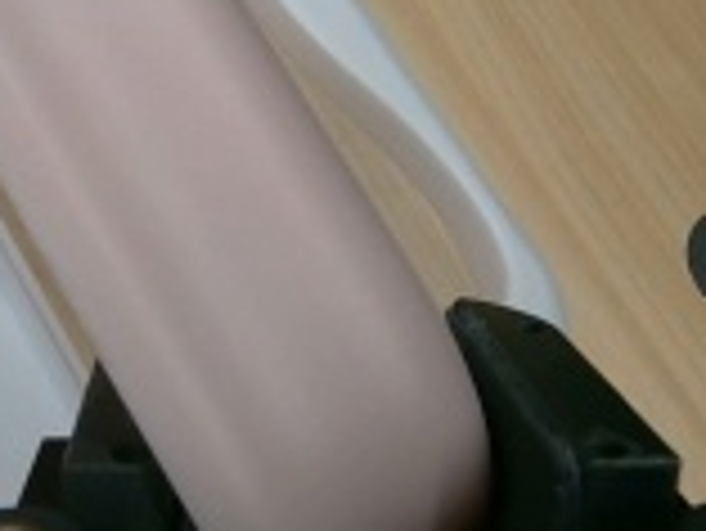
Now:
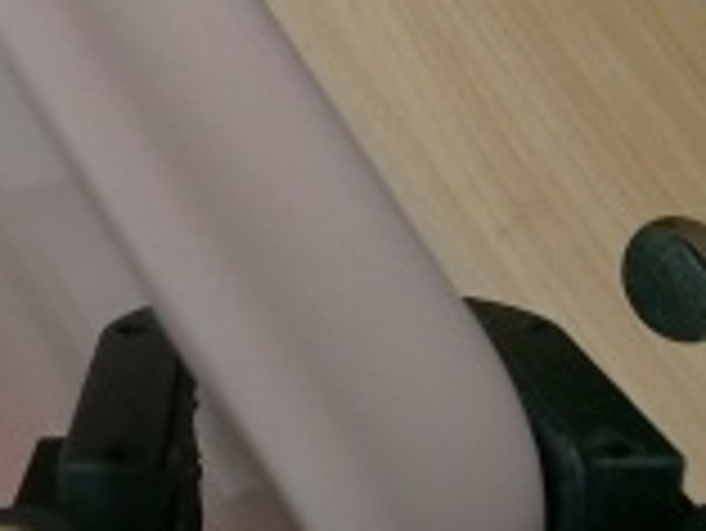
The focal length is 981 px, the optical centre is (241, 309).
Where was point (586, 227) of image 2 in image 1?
[654, 213]
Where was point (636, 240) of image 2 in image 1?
[697, 227]
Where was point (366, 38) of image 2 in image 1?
[460, 41]
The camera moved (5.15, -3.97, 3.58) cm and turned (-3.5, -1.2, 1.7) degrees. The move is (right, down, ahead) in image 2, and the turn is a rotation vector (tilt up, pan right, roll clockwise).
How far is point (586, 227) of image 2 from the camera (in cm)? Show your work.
Same point in image 1: (654, 213)
Lens distortion: small
With the camera's turn undone = (654, 213) rotated by (3.5, 1.2, -1.7) degrees = (678, 138)
Parallax in x = 678 - 586 = 92 px
Pixels from centre = 678 - 241 = 437 px
Depth = (focal length · move right - pixels from centre · move ahead) / parallax = (981 · 5.15 - 437 · 3.58) / 92 = (5052.15 - 1564.46) / 92 = 3487.69 / 92 = 37.9 cm
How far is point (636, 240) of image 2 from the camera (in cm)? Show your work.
Same point in image 1: (697, 227)
Lens distortion: small
With the camera's turn undone = (697, 227) rotated by (3.5, 1.2, -1.7) degrees = (722, 151)
Parallax in y = 151 - 240 = -89 px
Pixels from centre = 151 - 309 = -158 px
Depth = (focal length · move down - pixels from centre · move ahead) / parallax = (981 · (-3.97) - (-158) · 3.58) / (-89) = (-3894.57 - (-565.64)) / (-89) = -3328.93 / (-89) = 37.4 cm
